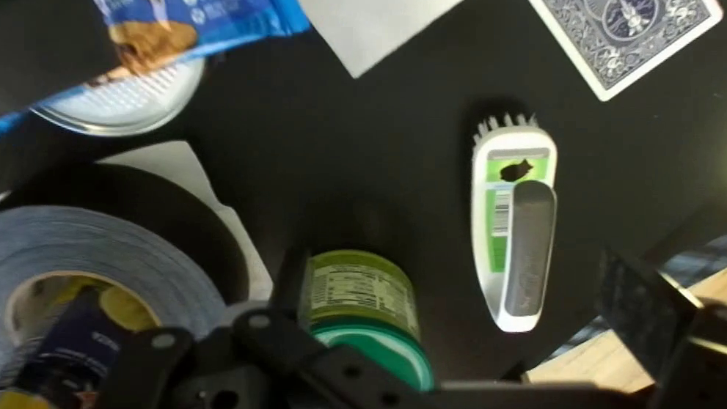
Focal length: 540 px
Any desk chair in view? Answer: nope
Need depth of the blue-backed playing card from the camera. Answer: 24.7 cm
What is the true 3D distance from the surface at (329, 135) to the surface at (83, 282)? Answer: 14.9 cm
